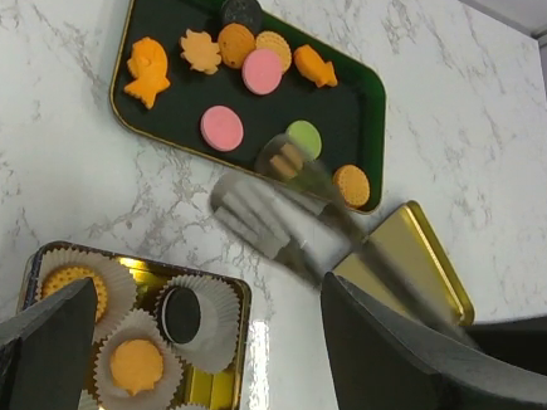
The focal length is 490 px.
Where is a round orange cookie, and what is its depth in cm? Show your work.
Location: (137, 364)
Opposite edges: (129, 340), (144, 390)
Apparent size = sqrt((144 - 129)^2 + (390 - 340)^2) = 52 px
Actual size: about 4.0 cm
Depth = focal length * actual size / apparent size = 490 * 4.0 / 52 = 37.7 cm
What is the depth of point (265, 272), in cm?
47.9
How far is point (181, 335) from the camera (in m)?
0.40
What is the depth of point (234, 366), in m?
0.40
